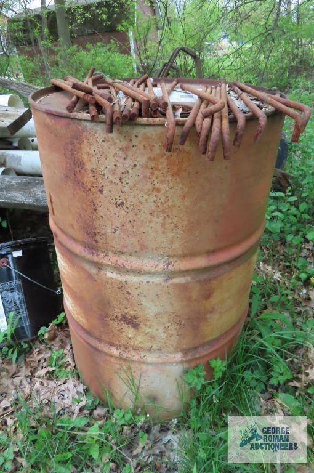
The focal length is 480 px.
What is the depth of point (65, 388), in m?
1.738
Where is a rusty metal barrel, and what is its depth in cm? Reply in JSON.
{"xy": [151, 247], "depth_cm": 122.1}
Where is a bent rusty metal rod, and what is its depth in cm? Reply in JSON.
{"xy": [225, 125], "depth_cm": 102.8}
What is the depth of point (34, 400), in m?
1.677
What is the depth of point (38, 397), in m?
1.701
